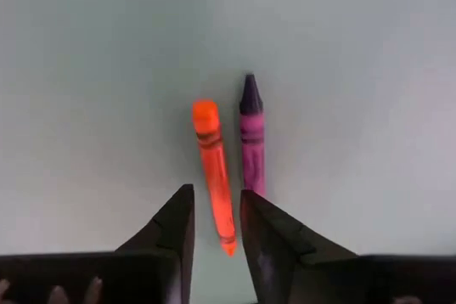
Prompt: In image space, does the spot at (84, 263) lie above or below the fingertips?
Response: The spot at (84, 263) appears below the fingertips in the frame.

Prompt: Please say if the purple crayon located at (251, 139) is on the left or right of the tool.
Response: Right for the purple crayon located at (251, 139).

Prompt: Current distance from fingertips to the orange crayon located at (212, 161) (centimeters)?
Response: My estimate: 1.7 cm.

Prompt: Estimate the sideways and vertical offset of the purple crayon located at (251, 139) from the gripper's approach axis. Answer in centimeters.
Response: You'd move 1.1 cm to the right and 2.3 cm up.

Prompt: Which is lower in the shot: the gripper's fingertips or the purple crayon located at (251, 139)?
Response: The gripper's fingertips are lower in the shot.

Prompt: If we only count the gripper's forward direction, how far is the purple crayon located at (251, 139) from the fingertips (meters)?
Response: Roughly 0.008 m.

